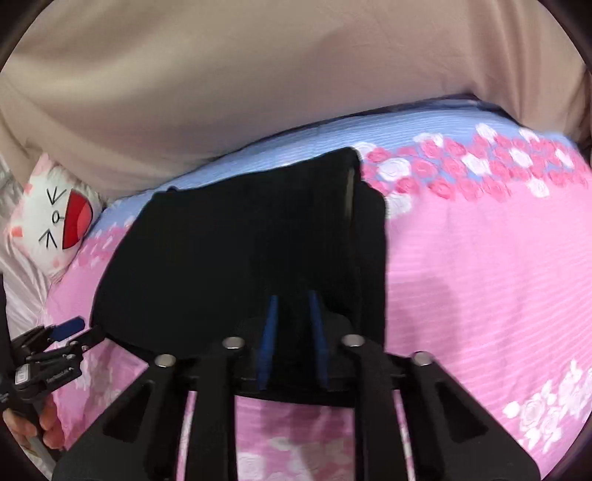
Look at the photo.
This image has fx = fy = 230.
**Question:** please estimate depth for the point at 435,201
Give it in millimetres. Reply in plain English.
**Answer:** Depth: 158 mm.

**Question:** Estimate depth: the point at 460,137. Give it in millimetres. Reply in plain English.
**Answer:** It's about 197 mm away.

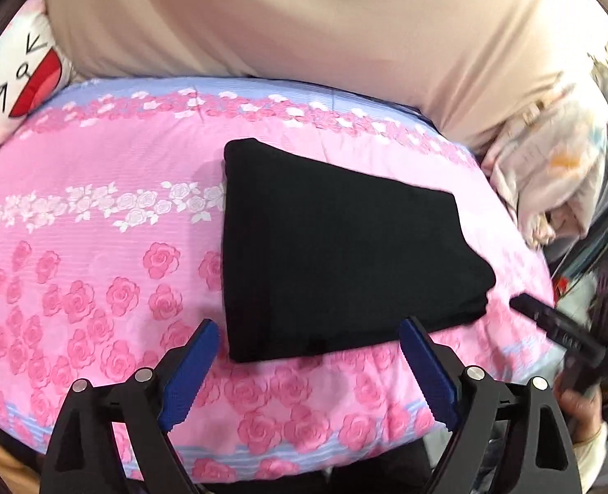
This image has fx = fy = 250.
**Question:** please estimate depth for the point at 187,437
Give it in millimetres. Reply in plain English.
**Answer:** Depth: 124 mm.

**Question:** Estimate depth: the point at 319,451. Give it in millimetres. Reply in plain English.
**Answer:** It's about 142 mm away.

